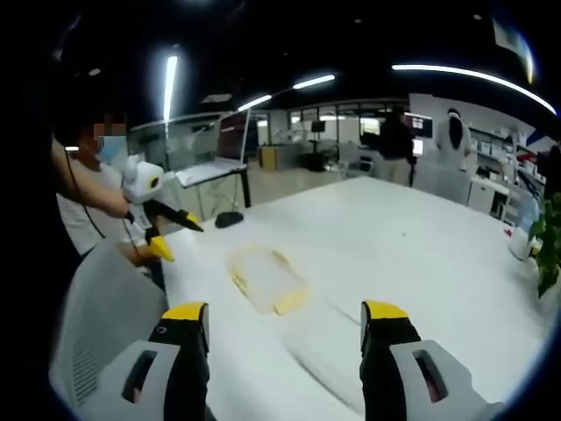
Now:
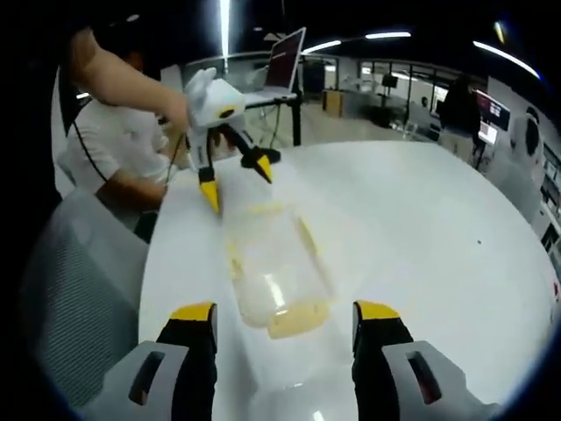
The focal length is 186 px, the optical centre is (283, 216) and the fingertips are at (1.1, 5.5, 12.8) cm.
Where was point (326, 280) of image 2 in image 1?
[306, 285]
